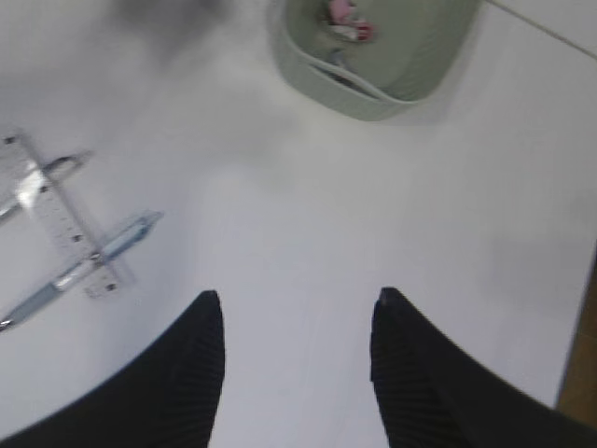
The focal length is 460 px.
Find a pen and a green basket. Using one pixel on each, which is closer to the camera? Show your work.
Pen: at (137, 231), depth ≈ 39.3 cm
Green basket: at (396, 69), depth ≈ 47.5 cm
Compare the depths: 39.3 < 47.5
Closer: pen
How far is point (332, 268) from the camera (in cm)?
43.1
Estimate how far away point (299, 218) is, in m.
0.432
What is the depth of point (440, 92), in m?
0.483
